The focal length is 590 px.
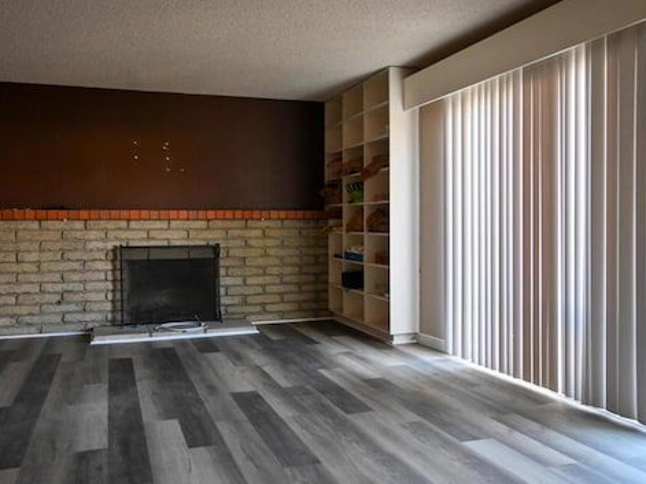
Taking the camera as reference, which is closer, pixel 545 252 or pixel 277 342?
pixel 545 252

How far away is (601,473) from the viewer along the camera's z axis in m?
2.48

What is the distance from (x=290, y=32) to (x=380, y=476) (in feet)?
9.93

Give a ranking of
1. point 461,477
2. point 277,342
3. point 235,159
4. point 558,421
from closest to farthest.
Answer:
point 461,477 → point 558,421 → point 277,342 → point 235,159

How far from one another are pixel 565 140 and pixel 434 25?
127cm

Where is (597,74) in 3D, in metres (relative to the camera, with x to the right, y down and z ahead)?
(1.47, -0.90, 3.20)

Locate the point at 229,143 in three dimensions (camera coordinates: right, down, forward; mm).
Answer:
(-992, -1048, 6216)

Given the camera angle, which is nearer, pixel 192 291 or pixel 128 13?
pixel 128 13

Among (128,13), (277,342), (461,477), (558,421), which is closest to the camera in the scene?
(461,477)

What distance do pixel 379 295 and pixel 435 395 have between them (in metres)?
1.91

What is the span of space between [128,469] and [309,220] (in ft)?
13.9

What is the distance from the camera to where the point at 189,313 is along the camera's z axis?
19.4 feet

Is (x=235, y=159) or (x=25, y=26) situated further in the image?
(x=235, y=159)

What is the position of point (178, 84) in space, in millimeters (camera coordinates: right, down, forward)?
(-1388, -1518, 5622)

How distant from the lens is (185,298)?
19.4 feet

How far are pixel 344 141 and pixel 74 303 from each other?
3.12 meters

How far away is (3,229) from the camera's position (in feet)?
17.8

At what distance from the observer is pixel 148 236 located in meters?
5.86

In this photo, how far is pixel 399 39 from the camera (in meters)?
4.35

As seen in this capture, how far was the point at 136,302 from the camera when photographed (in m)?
5.78

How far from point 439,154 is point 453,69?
704 mm

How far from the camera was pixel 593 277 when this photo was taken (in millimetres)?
3225

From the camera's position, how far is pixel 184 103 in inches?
238
